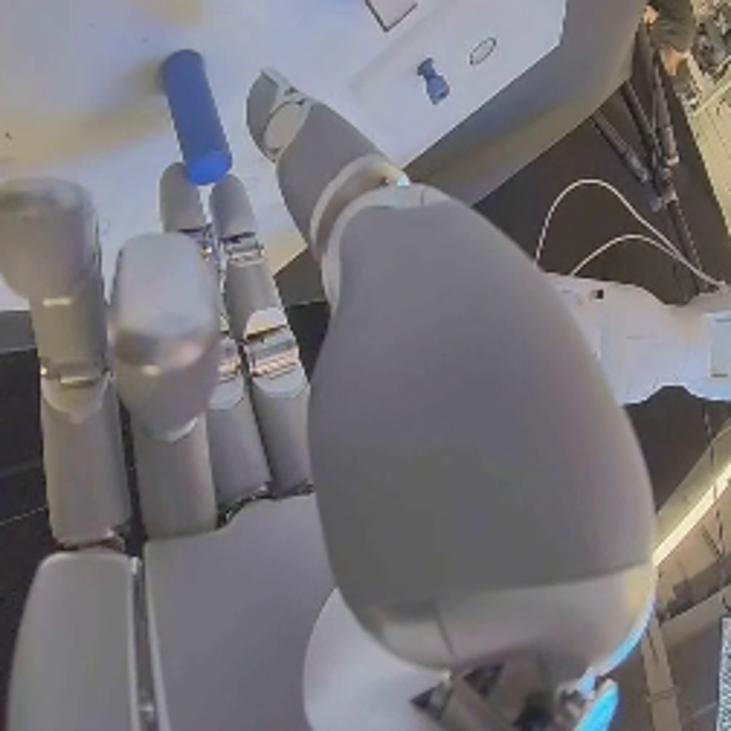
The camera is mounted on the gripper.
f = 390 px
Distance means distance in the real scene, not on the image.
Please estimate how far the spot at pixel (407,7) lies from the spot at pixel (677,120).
141.7 cm.
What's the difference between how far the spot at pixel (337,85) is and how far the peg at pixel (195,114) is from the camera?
7.6 cm.
